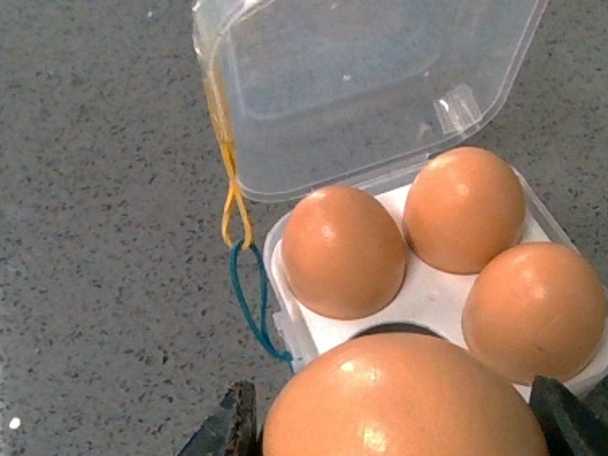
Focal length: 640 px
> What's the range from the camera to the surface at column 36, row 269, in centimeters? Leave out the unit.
28
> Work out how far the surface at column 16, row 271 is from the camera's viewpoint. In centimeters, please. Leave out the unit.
28
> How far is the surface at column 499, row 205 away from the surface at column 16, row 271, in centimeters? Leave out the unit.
20
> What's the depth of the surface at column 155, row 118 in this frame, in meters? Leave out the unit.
0.33
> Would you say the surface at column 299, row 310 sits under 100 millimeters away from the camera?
no
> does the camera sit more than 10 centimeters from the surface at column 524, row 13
yes
